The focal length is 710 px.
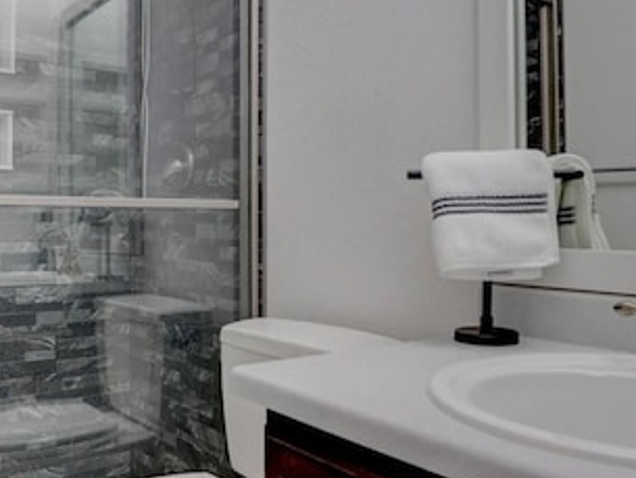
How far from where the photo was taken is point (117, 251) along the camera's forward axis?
1775mm

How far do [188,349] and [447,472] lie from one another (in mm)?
1284

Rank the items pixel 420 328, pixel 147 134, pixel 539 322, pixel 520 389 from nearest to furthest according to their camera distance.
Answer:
pixel 520 389, pixel 539 322, pixel 420 328, pixel 147 134

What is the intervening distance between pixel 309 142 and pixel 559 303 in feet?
2.56

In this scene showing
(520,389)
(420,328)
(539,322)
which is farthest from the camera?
(420,328)

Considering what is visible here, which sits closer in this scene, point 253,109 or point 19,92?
point 19,92

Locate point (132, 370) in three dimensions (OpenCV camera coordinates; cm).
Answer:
(-48, 34, 183)

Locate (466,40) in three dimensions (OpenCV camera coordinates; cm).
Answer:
(29, -39, 140)

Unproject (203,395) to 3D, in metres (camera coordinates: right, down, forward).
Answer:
(-0.31, 0.42, 1.94)

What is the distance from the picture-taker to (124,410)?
1.82 metres

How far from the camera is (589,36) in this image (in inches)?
48.8

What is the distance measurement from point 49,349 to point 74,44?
0.73 m

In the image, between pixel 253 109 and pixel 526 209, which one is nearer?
pixel 526 209

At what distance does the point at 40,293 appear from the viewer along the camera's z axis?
1.66m

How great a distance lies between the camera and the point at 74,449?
173 centimetres

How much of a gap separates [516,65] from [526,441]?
2.67 feet

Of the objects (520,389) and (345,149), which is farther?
(345,149)

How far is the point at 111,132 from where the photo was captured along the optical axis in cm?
174

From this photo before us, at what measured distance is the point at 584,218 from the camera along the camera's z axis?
1.23 meters

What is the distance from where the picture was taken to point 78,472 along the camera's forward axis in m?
1.74

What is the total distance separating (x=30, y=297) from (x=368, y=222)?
807 millimetres

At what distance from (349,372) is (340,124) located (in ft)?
2.70

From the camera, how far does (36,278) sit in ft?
5.41
